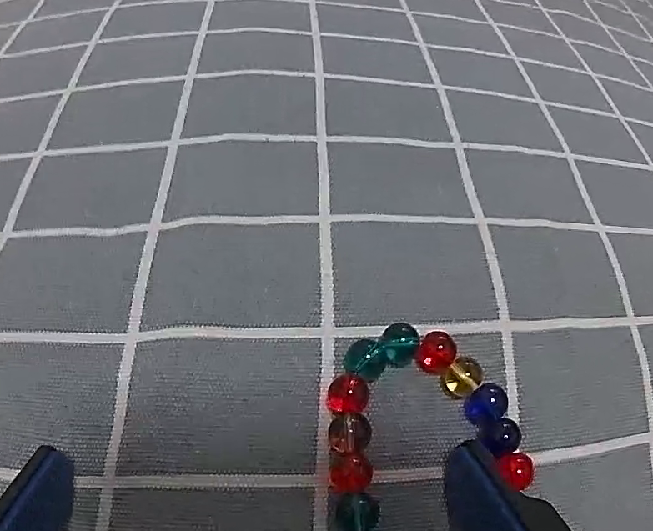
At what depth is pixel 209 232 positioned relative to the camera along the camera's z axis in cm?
14.4

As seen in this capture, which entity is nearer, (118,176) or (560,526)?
(560,526)

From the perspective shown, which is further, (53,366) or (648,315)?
(648,315)

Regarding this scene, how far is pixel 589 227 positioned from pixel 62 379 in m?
0.172

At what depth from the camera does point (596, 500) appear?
0.110 metres

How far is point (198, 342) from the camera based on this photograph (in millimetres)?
124

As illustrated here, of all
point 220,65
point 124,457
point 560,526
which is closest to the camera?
point 560,526

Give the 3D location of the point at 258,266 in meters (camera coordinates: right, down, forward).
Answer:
(-0.019, 0.000, 0.139)

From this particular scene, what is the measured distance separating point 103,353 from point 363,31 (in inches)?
7.26

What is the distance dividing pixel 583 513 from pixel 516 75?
0.620 feet

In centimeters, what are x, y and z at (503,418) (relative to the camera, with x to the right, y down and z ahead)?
(4.4, 3.6, 11.6)

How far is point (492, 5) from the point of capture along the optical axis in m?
0.267

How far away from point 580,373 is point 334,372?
71 mm

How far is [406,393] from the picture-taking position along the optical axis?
122 mm

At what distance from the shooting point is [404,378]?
4.90 inches

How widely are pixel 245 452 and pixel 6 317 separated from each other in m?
0.076

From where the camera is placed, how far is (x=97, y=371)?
115 mm

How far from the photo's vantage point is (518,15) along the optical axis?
26.5 cm

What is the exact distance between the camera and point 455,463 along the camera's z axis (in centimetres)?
10.2

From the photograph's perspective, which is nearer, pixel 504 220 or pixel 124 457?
pixel 124 457

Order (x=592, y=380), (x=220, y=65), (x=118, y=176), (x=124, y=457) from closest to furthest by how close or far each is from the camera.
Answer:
(x=124, y=457) < (x=592, y=380) < (x=118, y=176) < (x=220, y=65)

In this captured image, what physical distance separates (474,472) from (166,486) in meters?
0.066

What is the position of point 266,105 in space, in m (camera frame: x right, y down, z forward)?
(-0.021, -0.059, 0.181)
